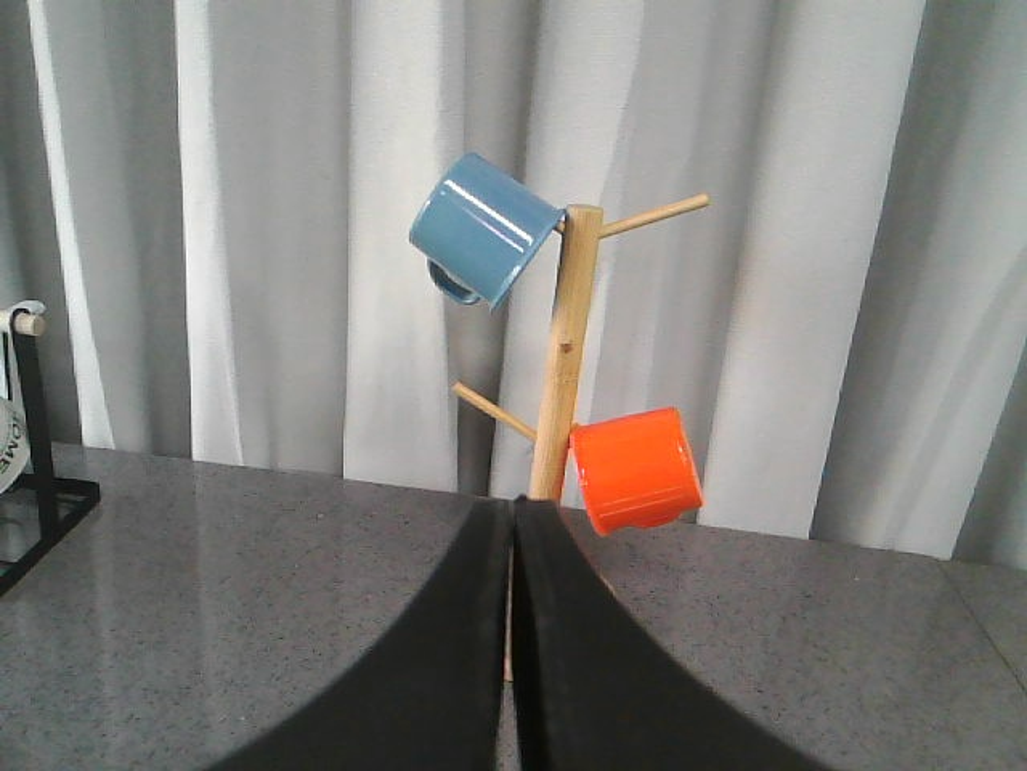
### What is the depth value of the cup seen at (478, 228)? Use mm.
443 mm.

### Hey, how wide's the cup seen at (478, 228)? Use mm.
66 mm.

